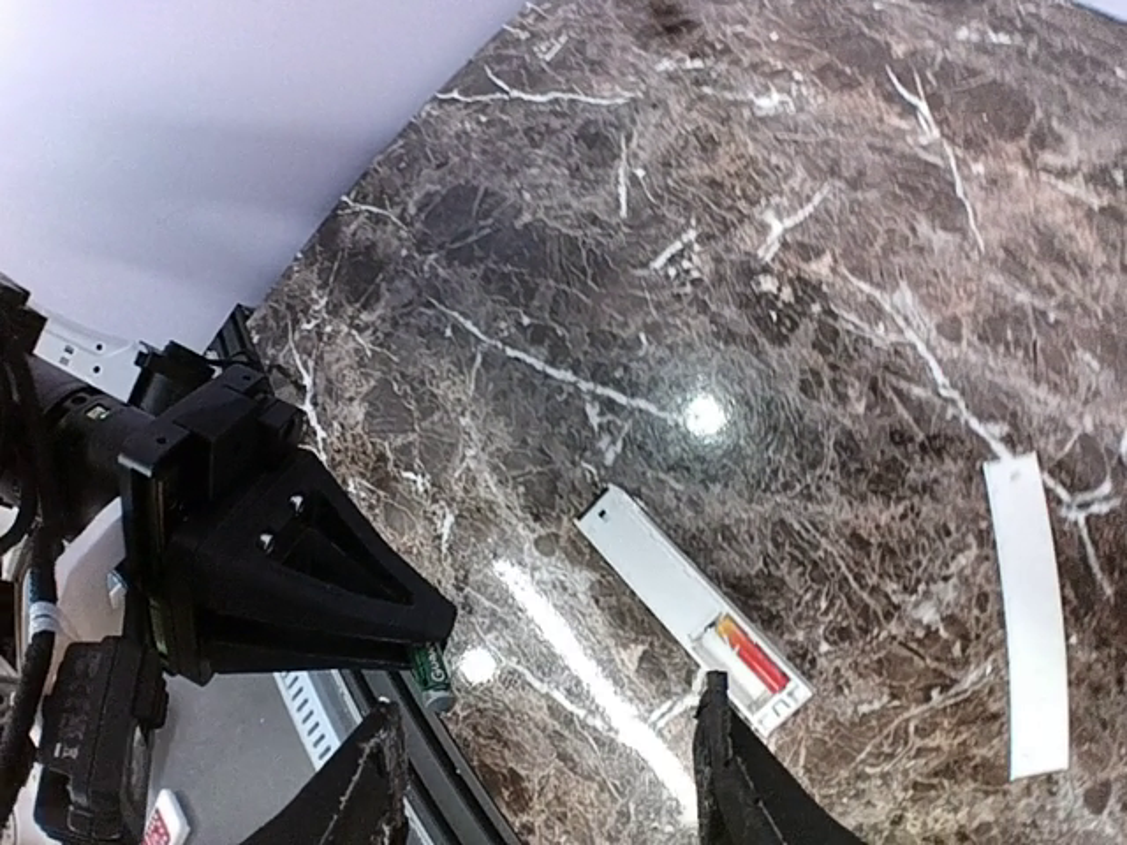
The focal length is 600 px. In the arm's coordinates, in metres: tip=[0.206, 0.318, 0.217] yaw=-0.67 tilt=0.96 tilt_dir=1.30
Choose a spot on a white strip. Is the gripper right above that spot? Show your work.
White strip: at (1023, 532)
Going straight down, the gripper lands at: (754, 684)
Gap right in the image: about 0.137 m
Gap up in the image: about 0.051 m
Image right, in the arm's axes = (cos(yaw), sin(yaw)) = (cos(-0.67), sin(-0.67)) = (0.784, -0.621)
Image up, in the arm's axes = (-sin(yaw), cos(yaw)) = (0.621, 0.784)
Move = gap right * image right + gap up * image up = 0.137 * (0.784, -0.621) + 0.051 * (0.621, 0.784) = (0.139, -0.045) m
New position = tip + move = (0.206, 0.318) + (0.139, -0.045) = (0.345, 0.273) m
Distance to move = sqrt(0.139^2 + (-0.045)^2) = 0.146 m
Lined up (within 0.02 m)? 0.146 >= 0.02, so no
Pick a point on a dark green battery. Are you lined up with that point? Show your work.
Dark green battery: at (428, 664)
Going straight down, the gripper lands at: (754, 684)
Gap right in the image: about -0.071 m
Gap up in the image: about 0.012 m
Image right, in the arm's axes = (cos(yaw), sin(yaw)) = (cos(-0.67), sin(-0.67)) = (0.784, -0.621)
Image up, in the arm's axes = (-sin(yaw), cos(yaw)) = (0.621, 0.784)
Move = gap right * image right + gap up * image up = -0.071 * (0.784, -0.621) + 0.012 * (0.621, 0.784) = (-0.048, 0.053) m
New position = tip + move = (0.206, 0.318) + (-0.048, 0.053) = (0.158, 0.371) m
Distance to move = sqrt((-0.048)^2 + 0.053^2) = 0.072 m
Lined up (within 0.02 m)? 0.072 >= 0.02, so no
